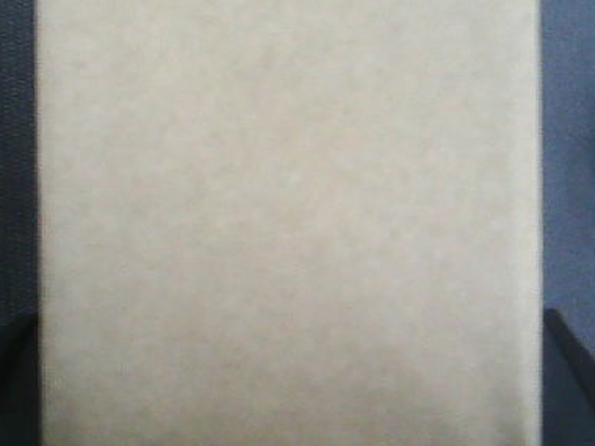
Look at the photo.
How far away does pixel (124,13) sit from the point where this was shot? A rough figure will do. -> about 7 cm
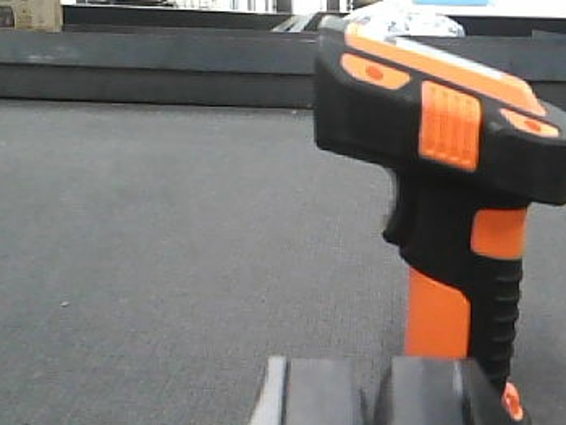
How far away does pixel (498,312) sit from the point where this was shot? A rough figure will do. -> about 30 cm
